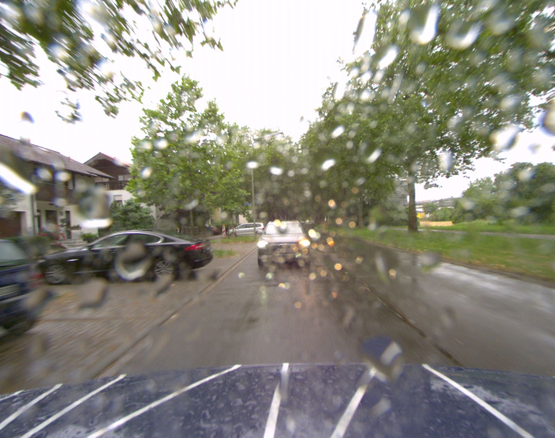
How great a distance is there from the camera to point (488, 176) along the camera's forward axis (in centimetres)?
7656

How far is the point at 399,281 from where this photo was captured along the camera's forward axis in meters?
7.27

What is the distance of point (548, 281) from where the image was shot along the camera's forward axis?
588 cm

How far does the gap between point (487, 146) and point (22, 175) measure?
19.0m

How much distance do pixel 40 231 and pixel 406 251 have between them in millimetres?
22478

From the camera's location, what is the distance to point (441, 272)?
993 centimetres

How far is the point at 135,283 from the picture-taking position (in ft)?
26.5

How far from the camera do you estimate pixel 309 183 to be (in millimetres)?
47735

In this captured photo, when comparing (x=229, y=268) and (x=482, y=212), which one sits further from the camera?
(x=482, y=212)

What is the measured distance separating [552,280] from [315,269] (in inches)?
241

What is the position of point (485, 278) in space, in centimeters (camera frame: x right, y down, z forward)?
(589, 169, 742)

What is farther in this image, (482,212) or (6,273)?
(482,212)

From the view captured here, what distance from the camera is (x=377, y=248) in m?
17.0

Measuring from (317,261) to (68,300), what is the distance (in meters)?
8.09

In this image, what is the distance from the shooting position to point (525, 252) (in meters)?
9.72

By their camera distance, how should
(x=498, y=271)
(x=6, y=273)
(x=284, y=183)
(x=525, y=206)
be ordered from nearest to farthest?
1. (x=6, y=273)
2. (x=498, y=271)
3. (x=525, y=206)
4. (x=284, y=183)

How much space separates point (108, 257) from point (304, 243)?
591 centimetres

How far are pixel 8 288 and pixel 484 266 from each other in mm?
10814

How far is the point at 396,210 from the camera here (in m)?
57.7

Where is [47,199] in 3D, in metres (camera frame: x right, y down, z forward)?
(-14.22, -1.20, 17.39)

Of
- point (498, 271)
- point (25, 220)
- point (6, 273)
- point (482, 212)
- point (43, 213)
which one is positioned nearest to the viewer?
point (6, 273)

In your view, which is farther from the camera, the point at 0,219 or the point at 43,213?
the point at 43,213

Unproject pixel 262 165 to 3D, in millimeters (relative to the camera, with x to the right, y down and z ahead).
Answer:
(-1826, -6798, 35203)
